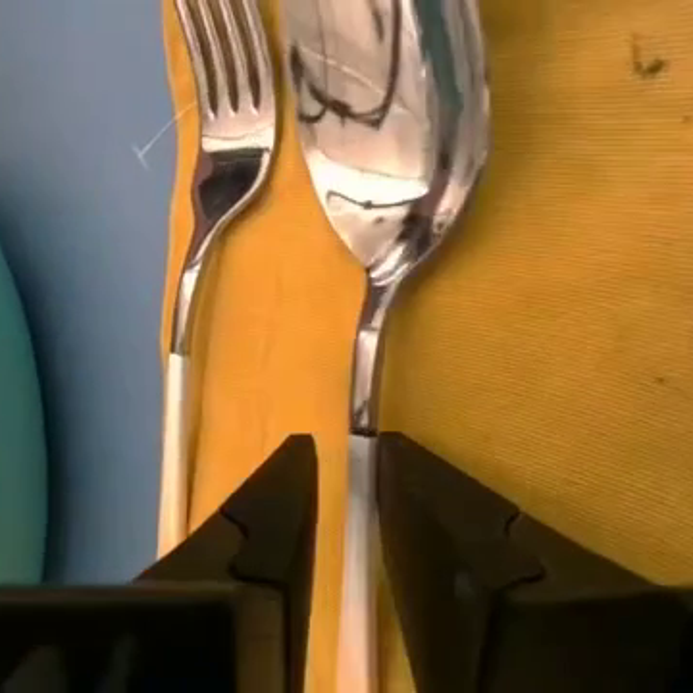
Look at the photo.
Picture this frame reflected across its vertical center line. On which side of the fork at (210, 174), right or left, does the spoon at (368, 135) land? Return JSON.
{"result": "left"}
Does moving the spoon at (368, 135) a short way to the left in the image take it farther from the fork at (210, 174)? Return JSON.
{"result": "no"}
